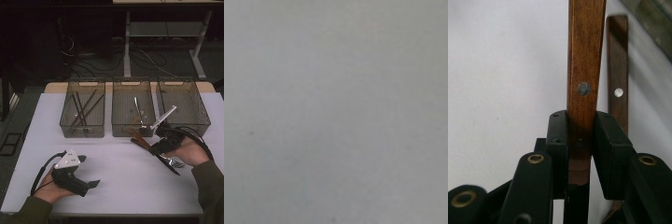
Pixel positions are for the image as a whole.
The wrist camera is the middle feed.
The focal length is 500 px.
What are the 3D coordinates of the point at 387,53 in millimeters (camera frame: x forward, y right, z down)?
(191, 19, -22)

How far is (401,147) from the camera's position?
0.163 metres

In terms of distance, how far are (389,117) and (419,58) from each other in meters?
0.033

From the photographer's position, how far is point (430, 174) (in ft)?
0.514

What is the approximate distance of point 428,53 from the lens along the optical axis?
0.193 metres

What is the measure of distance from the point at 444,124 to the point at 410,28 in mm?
49

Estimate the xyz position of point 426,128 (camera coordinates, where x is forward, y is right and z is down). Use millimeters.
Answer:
(169, 30, 6)

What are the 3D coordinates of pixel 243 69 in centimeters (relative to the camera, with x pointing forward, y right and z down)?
(17.8, -3.3, -1.5)

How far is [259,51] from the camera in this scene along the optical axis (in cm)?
18.4

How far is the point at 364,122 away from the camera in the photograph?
168mm

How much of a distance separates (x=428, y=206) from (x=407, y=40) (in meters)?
0.074

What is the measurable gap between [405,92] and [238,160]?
6.5cm

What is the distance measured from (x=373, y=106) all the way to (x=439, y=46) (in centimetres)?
4.3

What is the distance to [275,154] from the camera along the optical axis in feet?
0.509

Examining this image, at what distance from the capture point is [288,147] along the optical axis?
15.8cm

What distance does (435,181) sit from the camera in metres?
0.155

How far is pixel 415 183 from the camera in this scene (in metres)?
0.154

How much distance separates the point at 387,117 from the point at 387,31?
45mm
